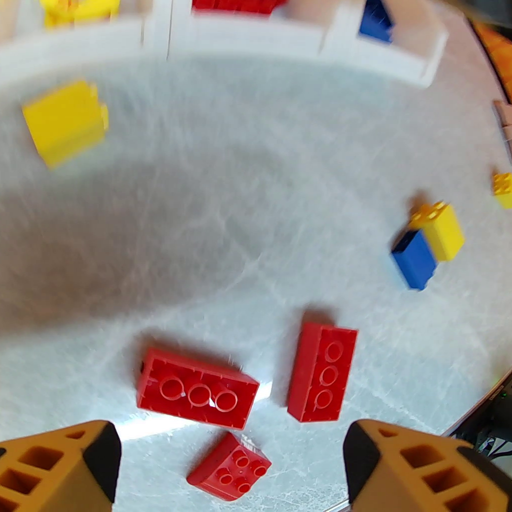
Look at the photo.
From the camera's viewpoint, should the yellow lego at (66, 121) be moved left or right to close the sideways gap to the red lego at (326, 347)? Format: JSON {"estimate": "right"}
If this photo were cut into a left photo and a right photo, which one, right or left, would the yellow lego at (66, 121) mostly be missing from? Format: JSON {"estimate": "right"}
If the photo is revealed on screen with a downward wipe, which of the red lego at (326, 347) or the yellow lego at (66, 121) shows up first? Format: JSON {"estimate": "the yellow lego"}
